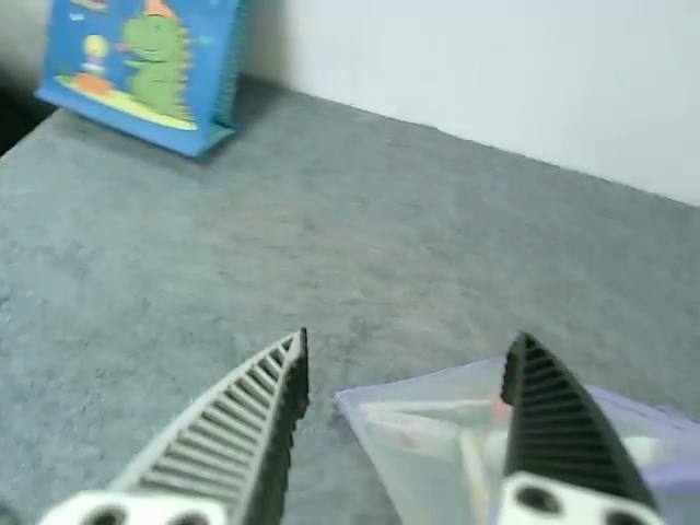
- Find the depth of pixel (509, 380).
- approximately 11.7 cm
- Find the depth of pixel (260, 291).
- approximately 40.6 cm
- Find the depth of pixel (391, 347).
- approximately 38.5 cm
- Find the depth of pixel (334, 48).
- approximately 51.8 cm
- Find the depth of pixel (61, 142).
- approximately 49.0 cm
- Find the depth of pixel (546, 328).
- approximately 40.5 cm
